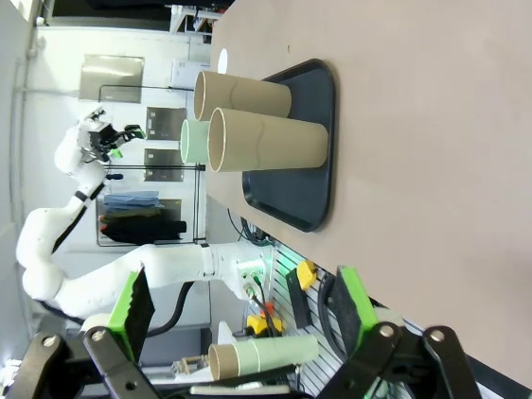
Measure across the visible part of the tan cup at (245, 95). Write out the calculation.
Actual size ≈ 17.0 cm
Opposite edges: (194, 95), (291, 95)
Size in the image = 291 - 194 = 97 px
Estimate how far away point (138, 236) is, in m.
4.092
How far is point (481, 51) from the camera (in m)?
0.234
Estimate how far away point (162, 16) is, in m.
4.343
